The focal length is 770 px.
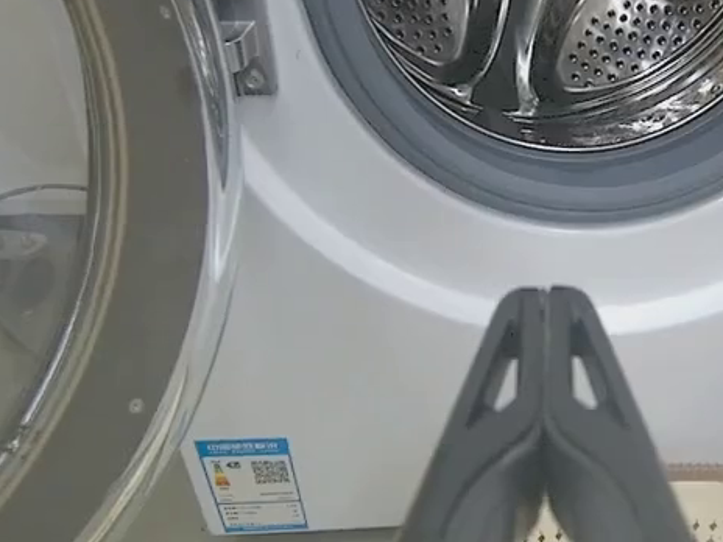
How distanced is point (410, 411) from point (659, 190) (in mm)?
242

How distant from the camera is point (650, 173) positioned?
18.23 inches

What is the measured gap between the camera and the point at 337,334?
1.746 ft

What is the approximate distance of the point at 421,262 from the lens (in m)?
0.512

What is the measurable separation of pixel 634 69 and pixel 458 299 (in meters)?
0.363

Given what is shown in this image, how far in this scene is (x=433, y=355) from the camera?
53.4 cm

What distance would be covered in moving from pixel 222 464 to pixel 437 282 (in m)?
0.231

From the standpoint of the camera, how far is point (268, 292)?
1.704 feet

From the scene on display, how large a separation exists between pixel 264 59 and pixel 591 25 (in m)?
0.437

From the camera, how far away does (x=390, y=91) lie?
0.452m

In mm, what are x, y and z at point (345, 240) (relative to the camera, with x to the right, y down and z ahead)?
(-10, -19, 508)

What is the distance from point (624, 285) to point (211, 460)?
338 millimetres

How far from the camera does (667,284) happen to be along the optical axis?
49.5 centimetres

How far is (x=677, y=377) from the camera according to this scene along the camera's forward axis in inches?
20.47

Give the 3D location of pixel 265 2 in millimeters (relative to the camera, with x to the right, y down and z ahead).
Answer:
(-51, -146, 435)

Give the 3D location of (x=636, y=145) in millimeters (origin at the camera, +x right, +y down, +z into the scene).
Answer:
(178, -83, 478)

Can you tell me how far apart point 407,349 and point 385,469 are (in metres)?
0.123

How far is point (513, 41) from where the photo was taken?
795mm
